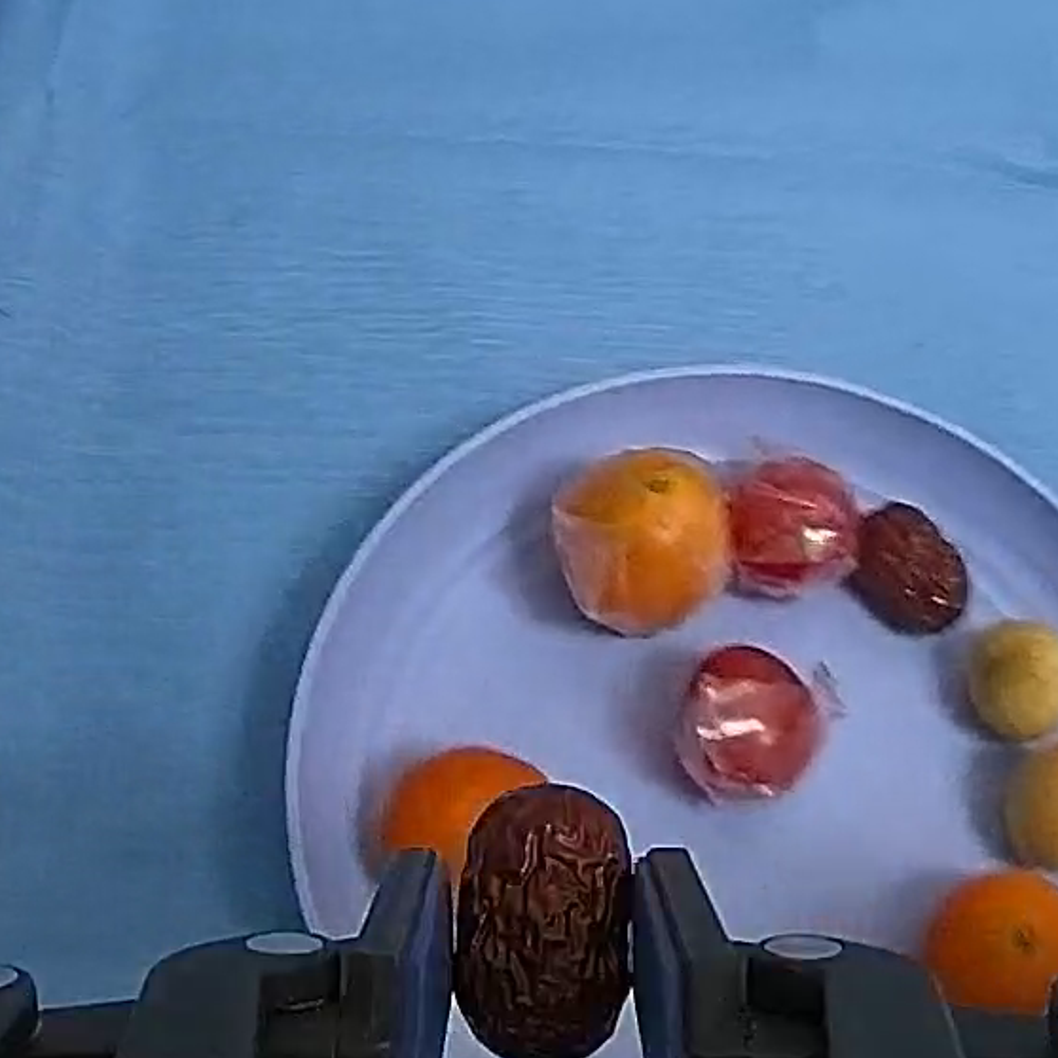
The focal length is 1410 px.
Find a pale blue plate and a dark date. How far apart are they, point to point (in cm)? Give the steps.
Pale blue plate: at (402, 636), depth: about 29.8 cm
Dark date: at (905, 565), depth: about 31.3 cm
Difference in the image plane: about 11.2 cm
Depth difference = 31.3 - 29.8 = 1.5 cm
Straight-line distance = sqrt(difference in the image plane^2 + depth difference^2) = sqrt(11.2^2 + 1.5^2) = 11.3 cm
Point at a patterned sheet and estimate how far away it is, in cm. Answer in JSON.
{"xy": [969, 126], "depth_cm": 40.9}
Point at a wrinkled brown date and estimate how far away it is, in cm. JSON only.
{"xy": [545, 948], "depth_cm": 12.9}
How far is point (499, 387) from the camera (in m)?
0.348
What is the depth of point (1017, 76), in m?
0.421
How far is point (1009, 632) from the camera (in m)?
0.304
